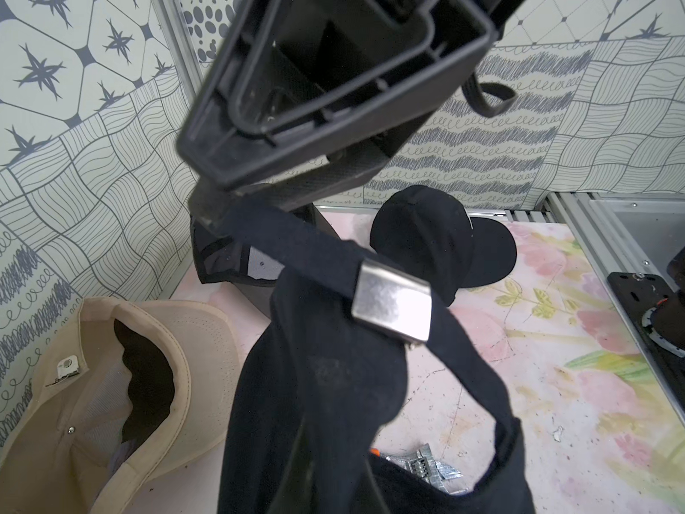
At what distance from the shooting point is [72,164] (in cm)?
35.1

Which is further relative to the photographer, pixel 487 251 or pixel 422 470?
pixel 487 251

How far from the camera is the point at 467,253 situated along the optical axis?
1.467ft

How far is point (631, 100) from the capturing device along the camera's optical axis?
49.9 cm

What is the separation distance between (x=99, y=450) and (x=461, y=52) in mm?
492

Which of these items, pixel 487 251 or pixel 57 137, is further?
pixel 487 251

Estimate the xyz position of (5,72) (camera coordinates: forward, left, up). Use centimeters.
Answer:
(27.9, 35.5, 18.1)

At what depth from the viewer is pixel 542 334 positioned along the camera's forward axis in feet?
1.392

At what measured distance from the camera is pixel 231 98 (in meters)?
0.064

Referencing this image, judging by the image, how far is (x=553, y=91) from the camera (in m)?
0.502

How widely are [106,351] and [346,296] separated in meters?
0.431

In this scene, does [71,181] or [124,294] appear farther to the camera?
[124,294]

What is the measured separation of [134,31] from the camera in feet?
1.409

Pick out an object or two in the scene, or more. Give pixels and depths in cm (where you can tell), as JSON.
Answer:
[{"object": "shiny metal buckle", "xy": [393, 305]}, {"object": "dark cap", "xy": [313, 401], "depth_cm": 7.1}, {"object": "table", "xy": [545, 355], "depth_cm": 40.4}]

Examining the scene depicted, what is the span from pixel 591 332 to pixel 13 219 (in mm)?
728

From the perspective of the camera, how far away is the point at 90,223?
0.377m

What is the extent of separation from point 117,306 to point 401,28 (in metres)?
0.403

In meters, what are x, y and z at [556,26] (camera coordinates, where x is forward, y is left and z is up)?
(0.443, -0.320, 0.324)
